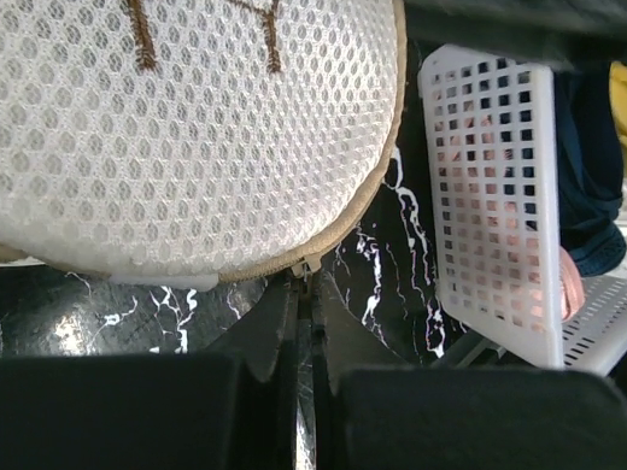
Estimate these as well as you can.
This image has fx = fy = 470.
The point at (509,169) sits 26.9 centimetres from the camera.
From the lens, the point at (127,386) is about 3.4 centimetres away.
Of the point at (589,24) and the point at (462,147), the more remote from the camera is the point at (462,147).
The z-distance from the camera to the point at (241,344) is 8.9 centimetres.
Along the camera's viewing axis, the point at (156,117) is 10.0 centimetres out.
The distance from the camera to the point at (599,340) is 35.2 centimetres.
